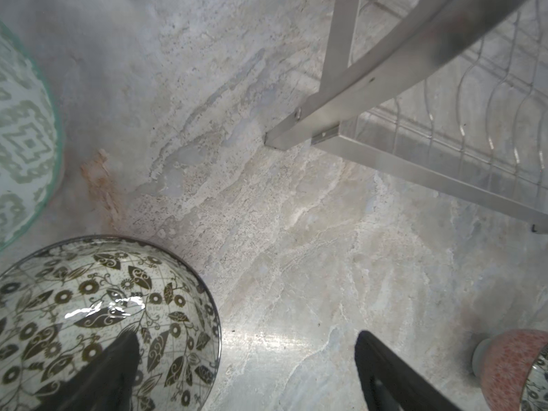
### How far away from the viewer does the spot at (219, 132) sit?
180 mm

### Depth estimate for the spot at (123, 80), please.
153 mm

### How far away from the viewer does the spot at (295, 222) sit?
208 mm

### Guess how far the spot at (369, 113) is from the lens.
234 mm

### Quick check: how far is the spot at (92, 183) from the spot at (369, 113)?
242 mm

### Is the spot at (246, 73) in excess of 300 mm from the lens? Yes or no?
No

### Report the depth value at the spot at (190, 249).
174 mm

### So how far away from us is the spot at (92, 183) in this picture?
148 mm

